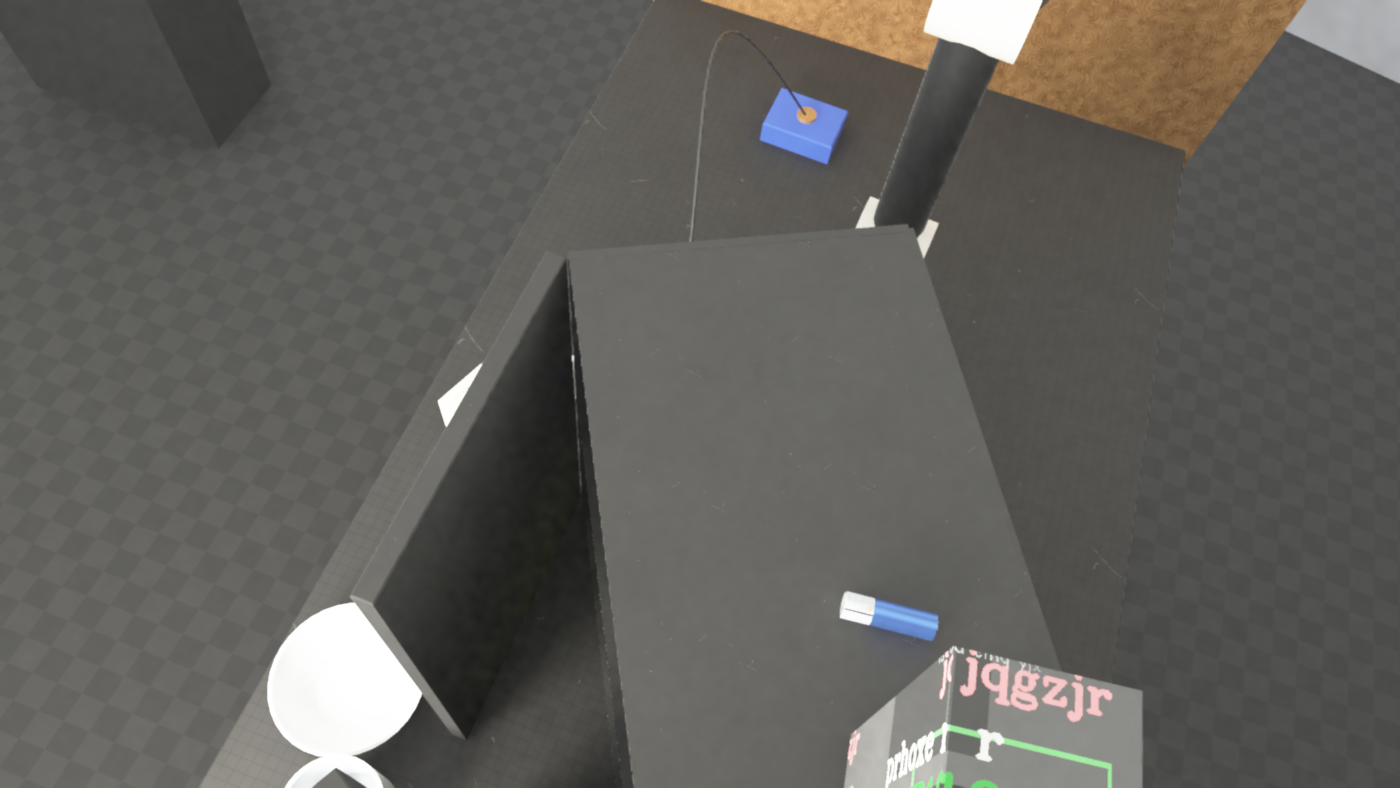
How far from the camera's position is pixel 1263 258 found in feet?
7.685

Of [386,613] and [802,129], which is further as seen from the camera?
[802,129]

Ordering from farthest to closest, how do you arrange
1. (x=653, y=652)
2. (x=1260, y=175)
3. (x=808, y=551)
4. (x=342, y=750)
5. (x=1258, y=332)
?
(x=1260, y=175), (x=1258, y=332), (x=342, y=750), (x=808, y=551), (x=653, y=652)

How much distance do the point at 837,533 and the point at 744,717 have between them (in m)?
0.115

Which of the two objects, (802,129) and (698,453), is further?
(802,129)

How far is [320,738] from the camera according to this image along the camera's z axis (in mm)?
831

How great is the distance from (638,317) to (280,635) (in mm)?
1401

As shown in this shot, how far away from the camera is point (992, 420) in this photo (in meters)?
1.057

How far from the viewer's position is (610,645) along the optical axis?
0.706 meters

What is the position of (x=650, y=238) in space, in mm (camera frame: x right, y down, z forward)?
(-57, -180, 1138)

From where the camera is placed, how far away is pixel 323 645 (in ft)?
2.860

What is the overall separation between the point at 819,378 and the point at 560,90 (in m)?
2.007

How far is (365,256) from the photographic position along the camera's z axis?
2136mm

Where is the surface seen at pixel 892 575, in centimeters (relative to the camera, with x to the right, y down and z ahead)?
(10.6, 10.0, 54.4)

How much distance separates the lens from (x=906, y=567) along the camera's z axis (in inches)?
21.54

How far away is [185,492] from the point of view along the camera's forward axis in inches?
72.62

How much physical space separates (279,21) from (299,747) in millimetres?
2178

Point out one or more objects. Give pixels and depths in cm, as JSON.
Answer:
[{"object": "bowl", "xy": [339, 686], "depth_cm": 86.6}]
